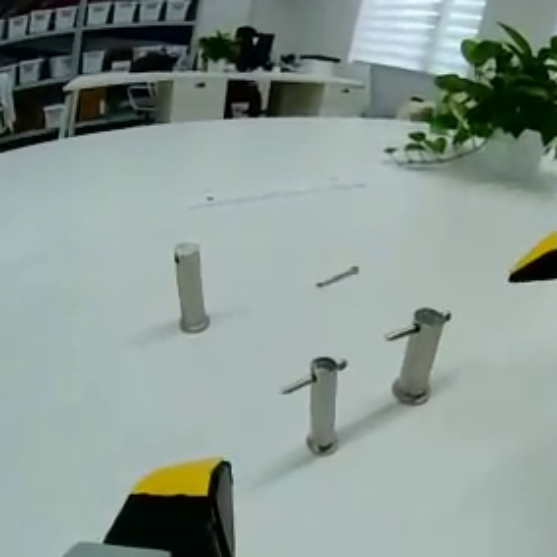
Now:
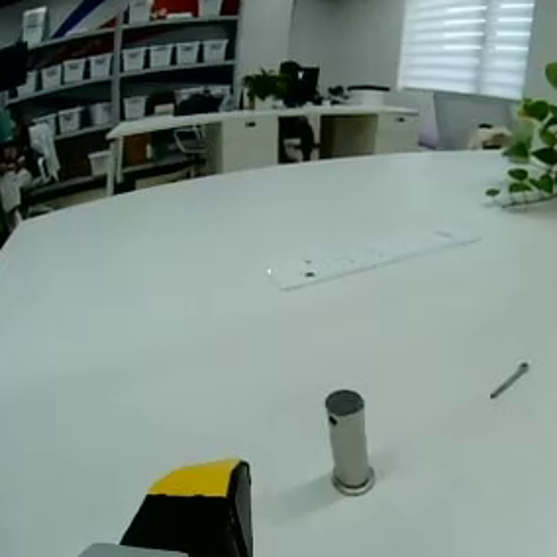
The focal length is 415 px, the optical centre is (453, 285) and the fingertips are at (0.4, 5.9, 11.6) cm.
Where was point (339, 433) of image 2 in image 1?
[180, 274]
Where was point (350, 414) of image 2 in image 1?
[187, 257]
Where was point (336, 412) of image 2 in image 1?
[179, 255]
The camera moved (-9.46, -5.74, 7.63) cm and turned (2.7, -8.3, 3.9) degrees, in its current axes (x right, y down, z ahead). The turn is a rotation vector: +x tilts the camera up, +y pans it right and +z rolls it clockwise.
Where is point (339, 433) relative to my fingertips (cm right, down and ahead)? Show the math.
Same point in image 1: (180, 274)
Lens distortion: too large to triangulate
Depth by eye ≈ 19.1 cm
Right of the camera ≈ -5.6 cm
Down from the camera ≈ 7.3 cm
Offset = (right, down, depth) − fingertips = (-5.6, 7.3, 19.1) − (0.4, 5.9, 11.6) = (-6.0, 1.4, 7.5) cm
Between the fingers? no
